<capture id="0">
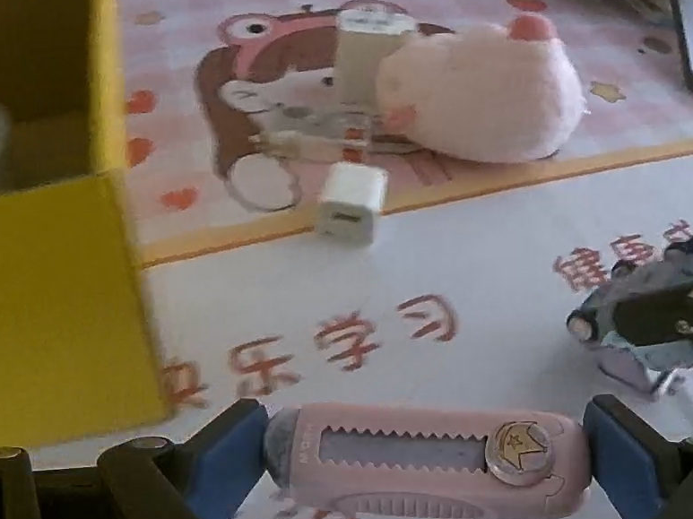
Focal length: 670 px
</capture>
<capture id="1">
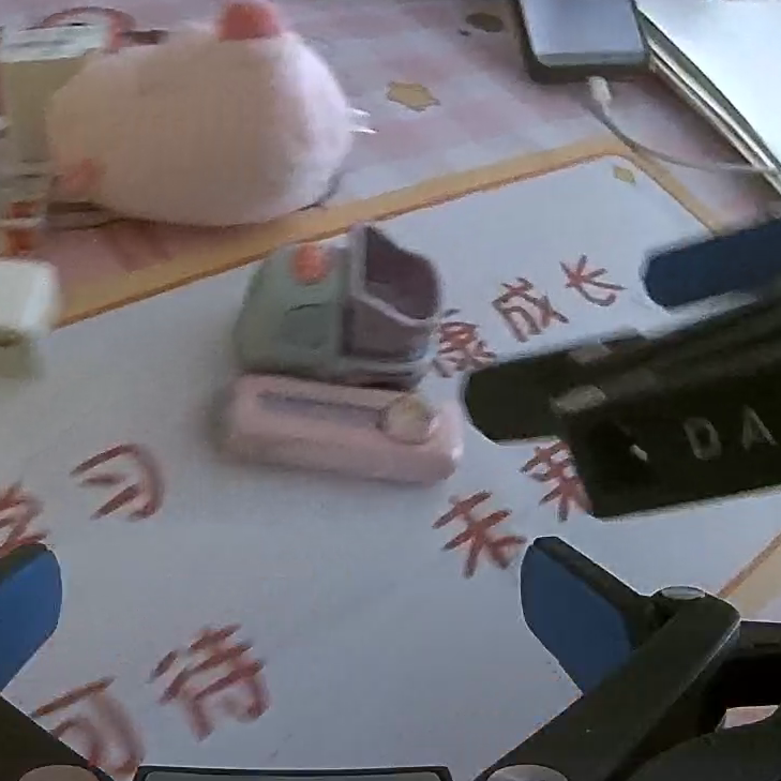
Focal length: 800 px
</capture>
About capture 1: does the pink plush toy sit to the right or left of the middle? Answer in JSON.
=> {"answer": "left"}
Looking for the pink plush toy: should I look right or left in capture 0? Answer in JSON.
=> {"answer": "right"}
